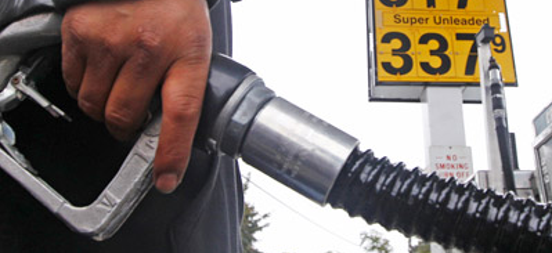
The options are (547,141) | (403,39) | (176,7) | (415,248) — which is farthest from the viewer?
(415,248)

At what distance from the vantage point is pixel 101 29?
0.64 metres

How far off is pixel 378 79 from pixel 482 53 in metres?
2.24

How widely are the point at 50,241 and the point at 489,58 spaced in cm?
349

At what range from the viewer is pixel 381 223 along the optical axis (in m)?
0.71

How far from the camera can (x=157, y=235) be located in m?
0.79

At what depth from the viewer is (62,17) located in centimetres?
69

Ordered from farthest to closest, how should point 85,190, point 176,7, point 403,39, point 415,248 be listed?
point 415,248 → point 403,39 → point 85,190 → point 176,7

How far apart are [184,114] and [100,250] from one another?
23 centimetres

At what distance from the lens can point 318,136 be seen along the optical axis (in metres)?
0.71

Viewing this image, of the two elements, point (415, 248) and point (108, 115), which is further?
point (415, 248)

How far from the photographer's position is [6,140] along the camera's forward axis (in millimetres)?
680

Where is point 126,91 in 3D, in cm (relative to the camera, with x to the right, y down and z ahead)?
(-15, -3, 65)

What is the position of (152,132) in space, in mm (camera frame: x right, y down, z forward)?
(-129, 6, 685)

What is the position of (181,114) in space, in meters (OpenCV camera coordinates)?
(-0.09, -0.01, 0.66)

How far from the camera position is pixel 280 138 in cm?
71

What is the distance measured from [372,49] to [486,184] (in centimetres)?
246

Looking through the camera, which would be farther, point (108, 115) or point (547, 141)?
point (547, 141)

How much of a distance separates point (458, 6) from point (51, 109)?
630cm

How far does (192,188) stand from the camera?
785 mm

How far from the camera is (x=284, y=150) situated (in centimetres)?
71

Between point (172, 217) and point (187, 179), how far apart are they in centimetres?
5

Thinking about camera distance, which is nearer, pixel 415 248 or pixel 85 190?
pixel 85 190
